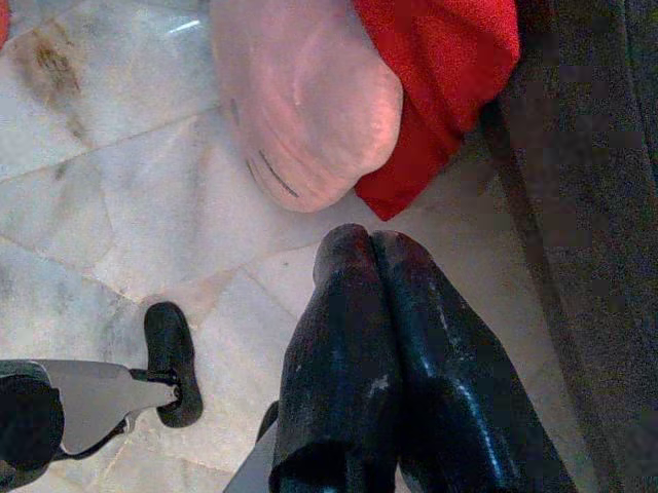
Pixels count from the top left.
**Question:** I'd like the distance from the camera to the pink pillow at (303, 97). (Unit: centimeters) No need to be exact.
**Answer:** 41 centimeters

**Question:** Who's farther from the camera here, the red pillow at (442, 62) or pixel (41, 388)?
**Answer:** pixel (41, 388)

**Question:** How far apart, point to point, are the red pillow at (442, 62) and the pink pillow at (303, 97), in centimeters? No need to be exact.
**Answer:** 15 centimeters

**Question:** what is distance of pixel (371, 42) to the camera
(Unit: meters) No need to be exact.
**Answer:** 0.35 meters

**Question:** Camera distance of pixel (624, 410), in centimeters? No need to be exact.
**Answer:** 34 centimeters

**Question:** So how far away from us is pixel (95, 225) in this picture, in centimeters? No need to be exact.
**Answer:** 71 centimeters

